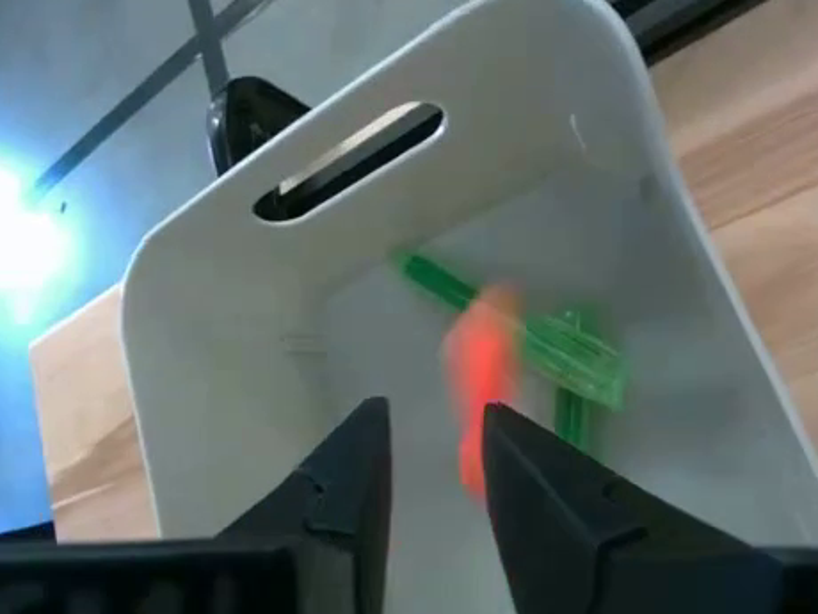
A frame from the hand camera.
### In a list sorted by increasing x-coordinate, would an object exactly at the image centre come after or before the green marker at column 562, row 349?
Before

### Which side of the image has the green marker at column 562, row 349 in it, right or left?
Right

